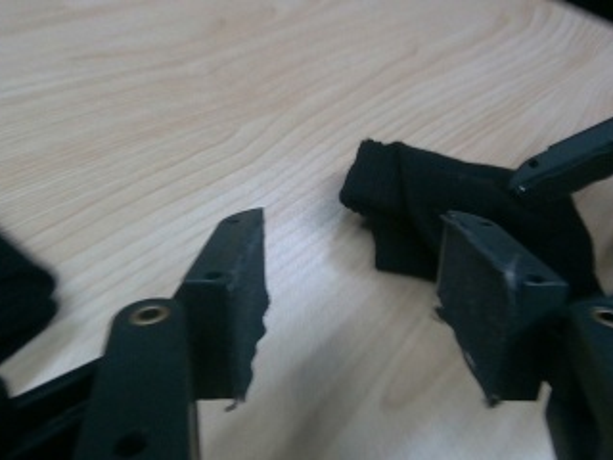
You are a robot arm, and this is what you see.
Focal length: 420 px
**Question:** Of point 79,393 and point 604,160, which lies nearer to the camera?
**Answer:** point 79,393

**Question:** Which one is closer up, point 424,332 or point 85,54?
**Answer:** point 424,332

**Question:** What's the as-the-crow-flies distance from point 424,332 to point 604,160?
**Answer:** 3.2 inches

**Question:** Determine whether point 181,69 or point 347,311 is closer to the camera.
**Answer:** point 347,311

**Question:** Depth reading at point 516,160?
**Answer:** 8.7 inches

